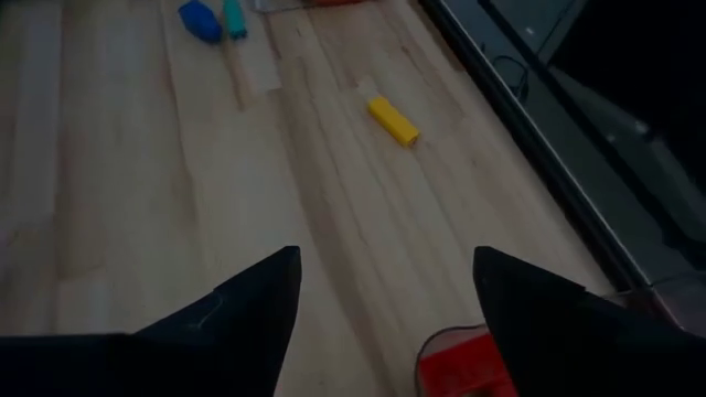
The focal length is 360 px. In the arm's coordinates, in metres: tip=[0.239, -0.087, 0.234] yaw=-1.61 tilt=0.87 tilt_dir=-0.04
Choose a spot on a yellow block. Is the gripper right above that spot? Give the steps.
Yellow block: at (395, 122)
Where the gripper would land: (365, 354)
Gap right in the image ≈ 0.037 m
Gap up in the image ≈ 0.257 m
Image right, in the arm's axes = (cos(yaw), sin(yaw)) = (cos(-1.61), sin(-1.61)) = (-0.039, -0.999)
Image up, in the arm's axes = (-sin(yaw), cos(yaw)) = (0.999, -0.039)
Move = gap right × image right + gap up × image up = 0.037 × (-0.039, -0.999) + 0.257 × (0.999, -0.039) = (0.255, -0.047) m
Target = tip + move = (0.239, -0.087) + (0.255, -0.047) = (0.494, -0.134) m
Length of the move = √(0.255² + (-0.047)²) = 0.259 m
Lined up (within 0.02 m)? 0.259 ≥ 0.02, so no
